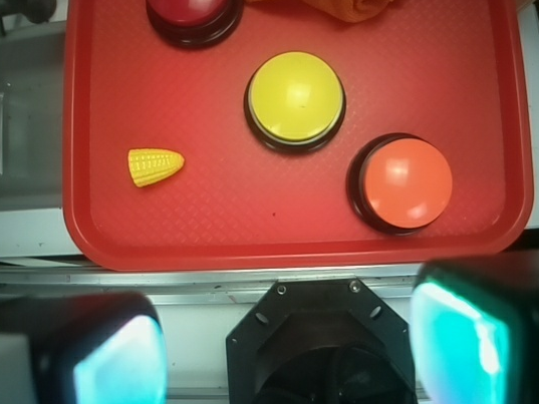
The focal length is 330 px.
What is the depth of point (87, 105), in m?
0.292
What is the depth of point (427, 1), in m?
0.298
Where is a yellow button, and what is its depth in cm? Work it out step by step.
Position in the image: (294, 98)
Edge pixels: (295, 51), (295, 152)
Apparent size = 152 - 51 = 101 px
Actual size ≈ 8.1 cm
Depth = focal length · actual size / apparent size = 330 · 8.1 / 101 = 26.5 cm
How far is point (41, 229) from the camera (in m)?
0.290
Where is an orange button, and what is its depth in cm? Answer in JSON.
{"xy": [406, 183], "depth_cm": 25.8}
